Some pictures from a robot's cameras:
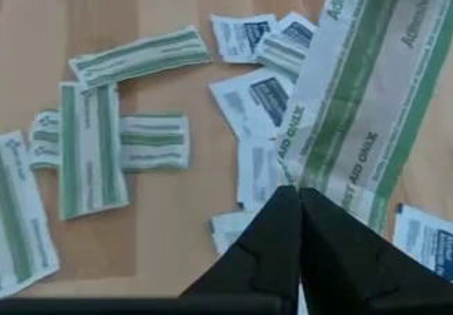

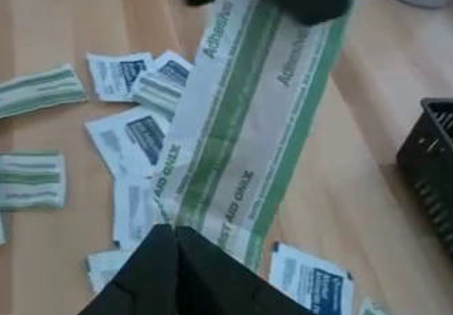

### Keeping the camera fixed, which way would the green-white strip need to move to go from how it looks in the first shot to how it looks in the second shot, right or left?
left

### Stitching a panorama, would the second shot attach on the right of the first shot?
yes

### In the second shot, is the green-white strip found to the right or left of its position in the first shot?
left

